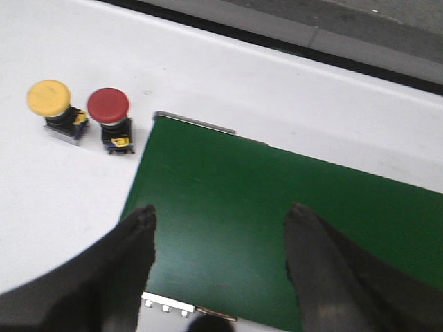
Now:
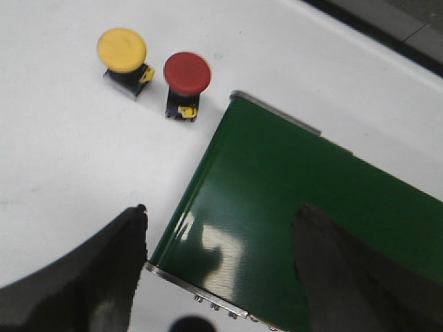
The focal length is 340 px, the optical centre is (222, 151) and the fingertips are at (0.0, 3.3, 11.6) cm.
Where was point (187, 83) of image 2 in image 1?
[108, 113]
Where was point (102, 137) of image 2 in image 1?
[51, 183]
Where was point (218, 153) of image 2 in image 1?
[148, 171]
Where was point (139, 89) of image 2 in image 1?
[78, 133]
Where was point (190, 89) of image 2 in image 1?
[111, 117]
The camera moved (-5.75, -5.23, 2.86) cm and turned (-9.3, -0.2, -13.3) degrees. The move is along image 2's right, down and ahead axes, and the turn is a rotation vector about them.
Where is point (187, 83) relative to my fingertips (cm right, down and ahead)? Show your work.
Match in image 1: (108, 113)
Lens distortion: small
Without the rotation = (108, 113) rotated by (9.3, 0.2, 13.3) degrees = (124, 30)
Parallax in x = 124 - 187 = -63 px
Pixels from centre = 124 - 222 = -98 px
Depth = (focal length * move right - pixels from centre * move ahead) / parallax = (340 * (-5.75) - (-98) * 2.86) / (-63) = (-1955 - (-280.28)) / (-63) = -1674.72 / (-63) = 26.6 cm
Right of the camera = (x - centre x) * depth / focal length = (187 - 222) * 26.6 / 340 = -2.7 cm
Down from the camera = (y - centre y) * depth / focal length = (83 - 151) * 26.6 / 340 = -5.3 cm
Offset = (right, down, depth) - fingertips = (-2.7, -5.3, 26.6) - (0.0, 3.3, 11.6) = (-2.7, -8.6, 15.0) cm
Is that point where the fingertips would close? no
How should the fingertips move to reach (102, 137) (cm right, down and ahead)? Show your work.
Match in image 1: (51, 183)
Lens distortion: small
Without the rotation = (51, 183) rotated by (9.3, 0.2, 13.3) degrees = (55, 88)
Parallax in y = 88 - 137 = -49 px
Pixels from centre = 88 - 151 = -63 px
Depth = (focal length * move down - pixels from centre * move ahead) / parallax = (340 * (-5.23) - (-63) * 2.86) / (-49) = (-1778.2 - (-180.18)) / (-49) = -1598.02 / (-49) = 32.6 cm
Right of the camera = (x - centre x) * depth / focal length = (102 - 222) * 32.6 / 340 = -11.5 cm
Down from the camera = (y - centre y) * depth / focal length = (137 - 151) * 32.6 / 340 = -1.3 cm
Offset = (right, down, depth) - fingertips = (-11.5, -1.3, 32.6) - (0.0, 3.3, 11.6) = (-11.5, -4.6, 21.0) cm
Is that point where the fingertips would close? no
